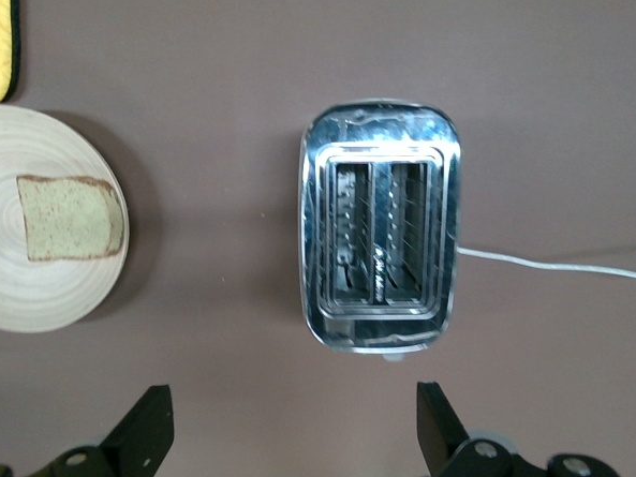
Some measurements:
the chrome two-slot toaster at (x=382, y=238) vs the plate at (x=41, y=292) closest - the chrome two-slot toaster
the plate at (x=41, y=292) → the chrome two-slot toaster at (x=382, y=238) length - 19.5 inches
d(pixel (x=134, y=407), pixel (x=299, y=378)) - 20.2 inches
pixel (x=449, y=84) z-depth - 21.3 inches
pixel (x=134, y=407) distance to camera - 5.1 inches
